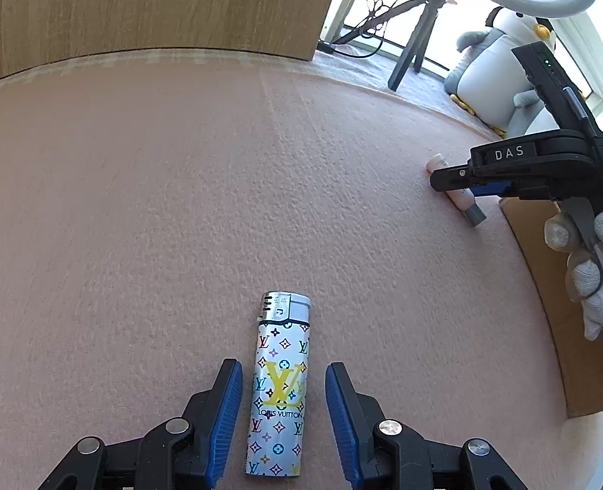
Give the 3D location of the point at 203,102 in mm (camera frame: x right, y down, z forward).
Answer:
(-76, -117, 216)

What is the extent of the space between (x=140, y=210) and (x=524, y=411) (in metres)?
0.298

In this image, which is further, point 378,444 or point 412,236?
point 412,236

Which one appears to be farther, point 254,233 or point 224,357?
point 254,233

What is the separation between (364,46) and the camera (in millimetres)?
441

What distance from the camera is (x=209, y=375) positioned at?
115 mm

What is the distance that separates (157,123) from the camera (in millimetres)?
188

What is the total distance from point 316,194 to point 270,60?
0.210 metres

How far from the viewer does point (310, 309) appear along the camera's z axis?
0.148m

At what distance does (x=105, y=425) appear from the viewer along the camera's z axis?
0.088m

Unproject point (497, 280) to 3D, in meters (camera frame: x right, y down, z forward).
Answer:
(0.168, 0.024, 0.219)

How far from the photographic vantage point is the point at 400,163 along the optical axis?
0.252 m

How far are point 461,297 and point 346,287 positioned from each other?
95 mm

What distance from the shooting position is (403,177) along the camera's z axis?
24.1cm

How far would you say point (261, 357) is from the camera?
0.119m

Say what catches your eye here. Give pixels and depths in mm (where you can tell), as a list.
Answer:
- cardboard box [578,347]
- pink mat [135,223]: 142 mm

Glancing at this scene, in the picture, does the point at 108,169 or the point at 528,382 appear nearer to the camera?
the point at 108,169

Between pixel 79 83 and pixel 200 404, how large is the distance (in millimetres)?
291
